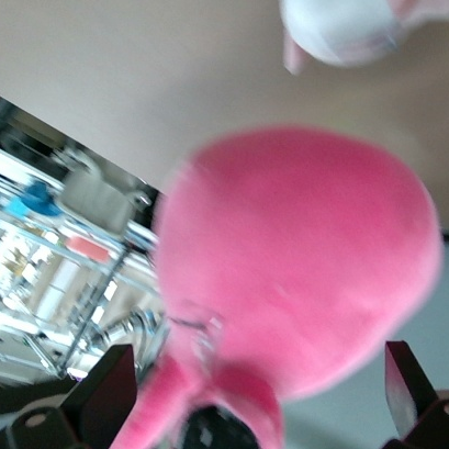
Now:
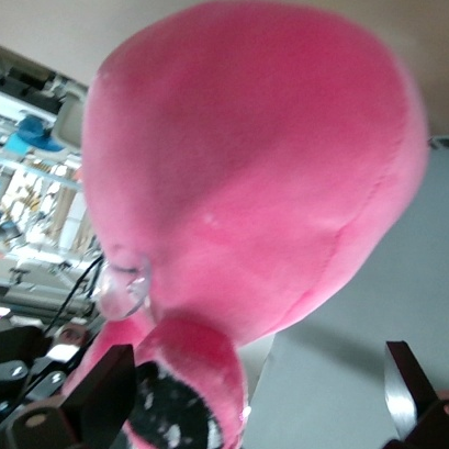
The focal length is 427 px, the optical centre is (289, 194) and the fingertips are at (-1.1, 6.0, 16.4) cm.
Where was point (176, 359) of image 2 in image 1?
[234, 401]
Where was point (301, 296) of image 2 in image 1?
[334, 361]
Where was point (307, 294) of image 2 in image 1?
[339, 360]
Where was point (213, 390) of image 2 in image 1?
[262, 429]
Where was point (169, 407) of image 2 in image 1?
[224, 442]
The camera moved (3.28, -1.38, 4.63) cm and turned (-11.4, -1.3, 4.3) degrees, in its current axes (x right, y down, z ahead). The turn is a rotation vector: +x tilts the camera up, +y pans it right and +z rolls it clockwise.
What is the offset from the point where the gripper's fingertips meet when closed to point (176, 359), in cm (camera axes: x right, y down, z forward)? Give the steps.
In image 1: (234, 401)
Lens distortion: small
With the camera's turn undone = (234, 401) rotated by (11.4, 1.3, -4.3) degrees = (259, 307)
Parallax in x = 259 - 176 = 83 px
Pixels from centre = 259 - 289 = -30 px
Depth = (focal length * move right - pixels from centre * move ahead) / parallax = (427 * 3.28 - (-30) * 4.63) / 83 = (1400.56 - (-138.9)) / 83 = 1539.46 / 83 = 18.5 cm
Right of the camera = (x - centre x) * depth / focal length = (176 - 289) * 18.5 / 427 = -4.9 cm
Down from the camera = (y - centre y) * depth / focal length = (359 - 194) * 18.5 / 427 = 7.1 cm
Offset = (right, down, depth) - fingertips = (-4.9, 7.1, 18.5) - (-1.1, 6.0, 16.4) = (-3.8, 1.1, 2.1) cm
Between the fingers? no
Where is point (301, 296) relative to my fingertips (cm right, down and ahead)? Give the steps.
In image 1: (334, 361)
Lens distortion: small
With the camera's turn undone = (334, 361) rotated by (11.4, 1.3, -4.3) degrees = (350, 265)
Parallax in x = 350 - 301 = 49 px
Pixels from centre = 350 - 289 = 61 px
Depth = (focal length * move right - pixels from centre * move ahead) / parallax = (427 * 3.28 - 61 * 4.63) / 49 = (1400.56 - 282.43) / 49 = 1118.13 / 49 = 22.8 cm
Right of the camera = (x - centre x) * depth / focal length = (301 - 289) * 22.8 / 427 = 0.6 cm
Down from the camera = (y - centre y) * depth / focal length = (296 - 194) * 22.8 / 427 = 5.4 cm
Offset = (right, down, depth) - fingertips = (0.6, 5.4, 22.8) - (-1.1, 6.0, 16.4) = (1.7, -0.6, 6.4) cm
Between the fingers? no
